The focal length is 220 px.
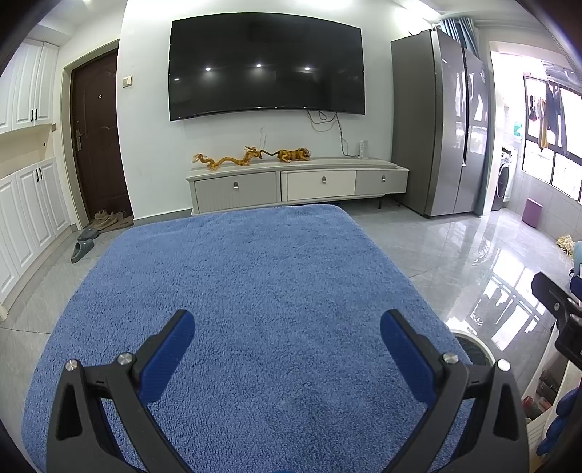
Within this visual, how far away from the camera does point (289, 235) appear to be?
0.439m

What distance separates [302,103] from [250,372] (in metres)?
1.793

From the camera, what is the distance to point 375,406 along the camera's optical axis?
15.5cm

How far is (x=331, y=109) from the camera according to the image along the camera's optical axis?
1563mm

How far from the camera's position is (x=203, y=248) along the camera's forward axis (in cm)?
40.8

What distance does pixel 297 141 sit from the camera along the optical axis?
1.692 m

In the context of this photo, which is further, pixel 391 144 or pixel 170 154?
pixel 391 144

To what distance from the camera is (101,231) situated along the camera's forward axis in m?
1.652

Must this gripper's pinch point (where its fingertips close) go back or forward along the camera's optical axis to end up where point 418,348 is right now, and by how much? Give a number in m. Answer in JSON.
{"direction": "back", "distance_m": 0.061}

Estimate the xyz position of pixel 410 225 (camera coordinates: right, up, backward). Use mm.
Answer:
(987, 162, -1600)

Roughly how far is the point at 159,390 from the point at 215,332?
19.0 centimetres

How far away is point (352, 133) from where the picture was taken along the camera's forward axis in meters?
1.770

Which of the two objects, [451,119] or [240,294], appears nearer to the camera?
[240,294]

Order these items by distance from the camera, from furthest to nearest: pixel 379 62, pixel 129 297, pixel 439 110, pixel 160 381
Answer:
pixel 379 62 → pixel 439 110 → pixel 129 297 → pixel 160 381

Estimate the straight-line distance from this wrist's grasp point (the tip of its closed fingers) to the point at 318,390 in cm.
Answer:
11.7

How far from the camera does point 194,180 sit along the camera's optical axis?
1.355m

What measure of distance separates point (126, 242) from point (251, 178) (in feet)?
3.712

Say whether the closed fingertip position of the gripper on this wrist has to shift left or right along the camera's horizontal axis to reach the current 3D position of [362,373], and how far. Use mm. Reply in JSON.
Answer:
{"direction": "right", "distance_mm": 76}

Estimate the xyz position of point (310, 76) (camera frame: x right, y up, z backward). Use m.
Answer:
(0.178, 1.317, -1.381)

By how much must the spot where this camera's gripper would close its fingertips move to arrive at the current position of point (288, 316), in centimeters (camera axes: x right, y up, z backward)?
(0.1, -5.2, -13.4)

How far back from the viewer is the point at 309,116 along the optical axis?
5.282 feet

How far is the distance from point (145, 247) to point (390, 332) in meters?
0.490

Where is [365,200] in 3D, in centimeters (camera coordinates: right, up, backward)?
(76.1, 44.0, -206.8)

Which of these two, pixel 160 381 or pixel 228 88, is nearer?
pixel 160 381

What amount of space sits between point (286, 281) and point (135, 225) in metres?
1.893

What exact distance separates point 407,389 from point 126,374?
228mm

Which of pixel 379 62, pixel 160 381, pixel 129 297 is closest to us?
pixel 160 381
